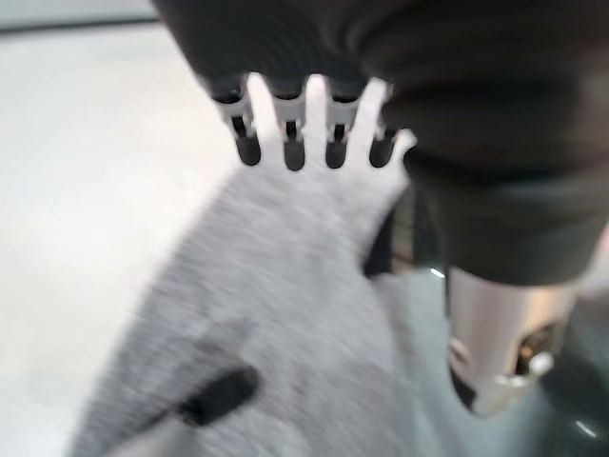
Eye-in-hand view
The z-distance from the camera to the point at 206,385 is 538 millimeters.
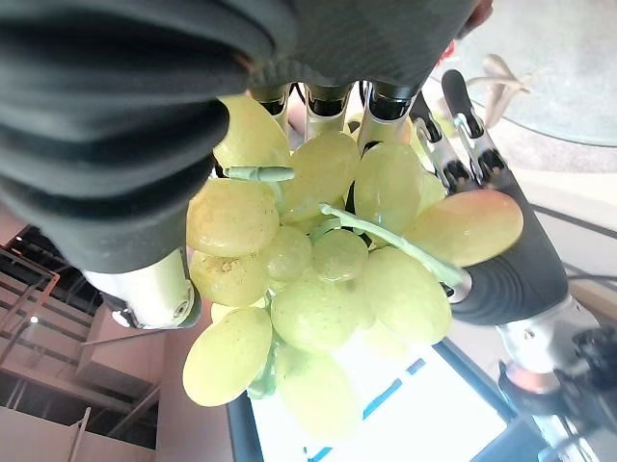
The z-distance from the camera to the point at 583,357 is 173 millimeters.
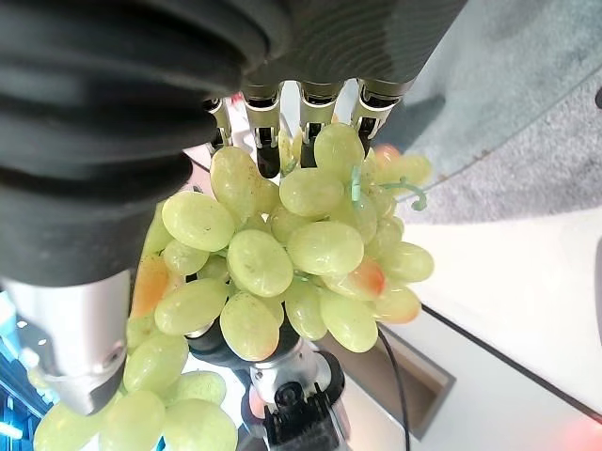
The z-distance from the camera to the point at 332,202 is 122 millimeters.
